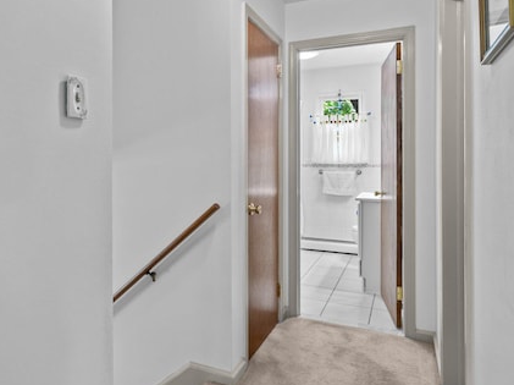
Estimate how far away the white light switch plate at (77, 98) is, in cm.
118.8
